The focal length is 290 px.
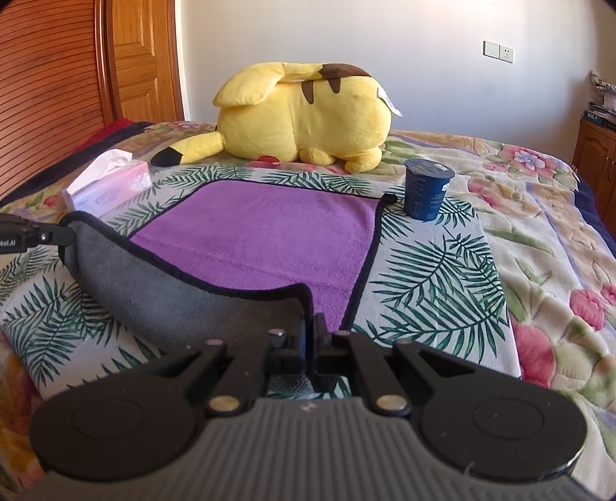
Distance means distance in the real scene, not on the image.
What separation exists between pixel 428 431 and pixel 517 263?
0.360 meters

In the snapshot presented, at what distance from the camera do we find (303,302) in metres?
0.151

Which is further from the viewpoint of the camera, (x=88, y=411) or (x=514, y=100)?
(x=514, y=100)

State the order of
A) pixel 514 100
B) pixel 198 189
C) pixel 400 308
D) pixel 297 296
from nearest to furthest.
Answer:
pixel 297 296
pixel 400 308
pixel 198 189
pixel 514 100

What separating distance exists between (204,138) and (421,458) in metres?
0.612

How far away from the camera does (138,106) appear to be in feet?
4.090

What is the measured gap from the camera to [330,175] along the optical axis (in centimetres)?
44.2

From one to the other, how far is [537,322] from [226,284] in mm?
316

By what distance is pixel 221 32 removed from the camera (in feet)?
4.120

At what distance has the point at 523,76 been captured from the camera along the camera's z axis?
90.7 centimetres

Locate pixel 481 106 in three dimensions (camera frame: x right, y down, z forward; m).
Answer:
(0.864, -0.737, 1.104)

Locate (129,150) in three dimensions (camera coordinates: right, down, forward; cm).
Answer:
(-49.0, -27.8, 62.3)

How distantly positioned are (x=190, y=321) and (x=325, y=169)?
1.389ft

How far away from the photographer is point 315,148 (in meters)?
0.529

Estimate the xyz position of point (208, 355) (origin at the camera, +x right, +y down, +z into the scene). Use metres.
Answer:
(-0.030, 0.030, 0.076)

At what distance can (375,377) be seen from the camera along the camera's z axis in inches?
2.62

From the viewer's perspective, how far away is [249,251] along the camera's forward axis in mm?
280

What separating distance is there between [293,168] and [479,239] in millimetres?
345

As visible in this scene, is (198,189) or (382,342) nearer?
(382,342)

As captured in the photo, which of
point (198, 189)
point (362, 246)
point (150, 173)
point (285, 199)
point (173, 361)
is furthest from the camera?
point (150, 173)

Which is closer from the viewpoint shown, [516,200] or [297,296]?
[297,296]

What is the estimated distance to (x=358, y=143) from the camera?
49.8cm

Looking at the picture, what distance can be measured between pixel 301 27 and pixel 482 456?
5.438 ft
